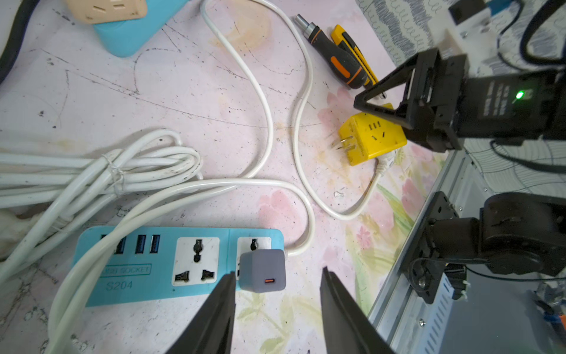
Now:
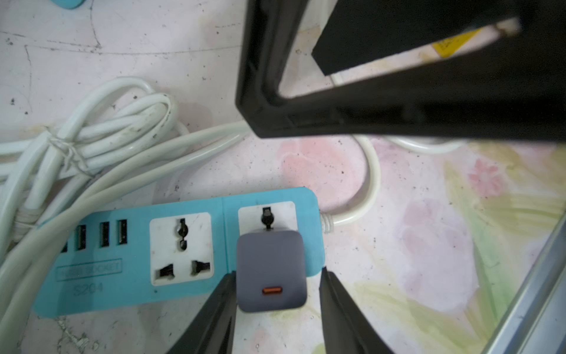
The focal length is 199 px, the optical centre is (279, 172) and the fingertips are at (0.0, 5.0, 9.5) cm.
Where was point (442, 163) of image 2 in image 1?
[345, 226]
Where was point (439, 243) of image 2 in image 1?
[339, 273]
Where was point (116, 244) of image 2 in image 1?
[148, 252]
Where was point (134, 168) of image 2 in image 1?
[165, 198]
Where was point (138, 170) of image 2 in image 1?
[166, 200]
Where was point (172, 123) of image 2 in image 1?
[197, 171]
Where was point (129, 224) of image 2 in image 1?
[162, 238]
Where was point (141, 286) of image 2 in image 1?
[163, 285]
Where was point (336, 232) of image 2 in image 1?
[287, 261]
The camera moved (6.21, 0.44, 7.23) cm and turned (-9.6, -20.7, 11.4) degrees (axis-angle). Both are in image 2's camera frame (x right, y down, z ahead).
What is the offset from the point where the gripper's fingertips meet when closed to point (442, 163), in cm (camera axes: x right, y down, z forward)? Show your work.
Same point in image 1: (345, 226)
Lens distortion: small, but non-square pixels can throw off triangulation
Depth ≈ 15.9 cm
Right of the camera = (x - centre x) × depth / focal length = (442 - 279) × 15.9 / 199 = 13.0 cm
Down from the camera = (y - centre y) × depth / focal length = (163 - 172) × 15.9 / 199 = -0.7 cm
Offset = (right, down, depth) - fingertips = (13.0, -0.7, 15.9) - (0.0, 5.0, 9.5) = (13.0, -5.7, 6.4) cm
Is that point where the fingertips would close? no
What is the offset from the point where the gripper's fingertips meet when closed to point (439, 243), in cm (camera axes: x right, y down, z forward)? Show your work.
Same point in image 1: (339, 273)
Lens distortion: small, but non-square pixels can throw off triangulation
Depth ≈ 15.0 cm
Right of the camera ≈ 12.1 cm
Down from the camera ≈ 5.1 cm
Offset = (right, down, depth) - fingertips = (12.1, 5.1, 15.0) - (0.0, 5.0, 9.5) = (12.1, 0.1, 5.5) cm
Is that point where the fingertips would close? no
